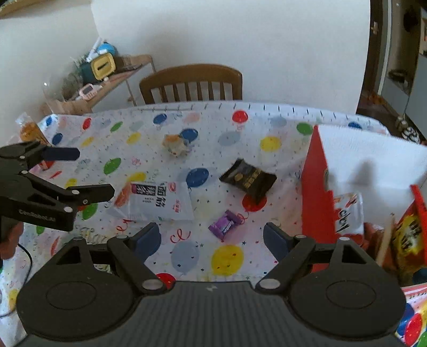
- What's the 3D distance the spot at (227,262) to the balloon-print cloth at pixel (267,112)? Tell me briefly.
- I'd say 37cm.
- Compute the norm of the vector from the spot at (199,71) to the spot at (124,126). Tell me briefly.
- 41cm or so.
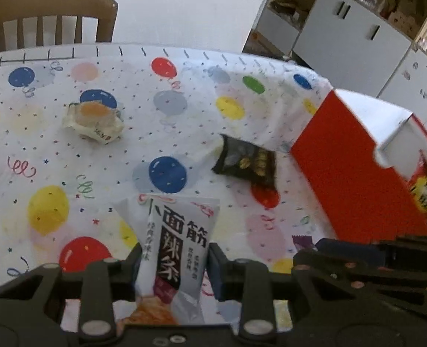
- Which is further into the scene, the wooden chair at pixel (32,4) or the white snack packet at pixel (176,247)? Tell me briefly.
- The wooden chair, I'd say.
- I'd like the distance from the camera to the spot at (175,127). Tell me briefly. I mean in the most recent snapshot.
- Estimated at 32cm.
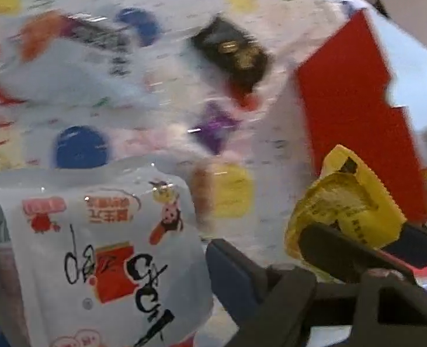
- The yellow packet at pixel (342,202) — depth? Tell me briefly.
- It's 19cm away.
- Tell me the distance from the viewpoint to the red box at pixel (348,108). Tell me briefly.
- Looks like 37cm.
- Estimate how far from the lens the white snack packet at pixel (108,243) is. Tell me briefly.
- It's roughly 13cm from the lens.
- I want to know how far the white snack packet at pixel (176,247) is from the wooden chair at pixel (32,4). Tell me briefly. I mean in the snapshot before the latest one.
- It's about 69cm.
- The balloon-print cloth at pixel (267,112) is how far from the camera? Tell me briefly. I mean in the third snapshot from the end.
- 46cm from the camera.
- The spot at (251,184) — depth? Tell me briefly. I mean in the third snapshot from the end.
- Somewhere near 29cm.
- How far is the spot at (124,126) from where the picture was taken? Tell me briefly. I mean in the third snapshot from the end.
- It's roughly 51cm from the lens.
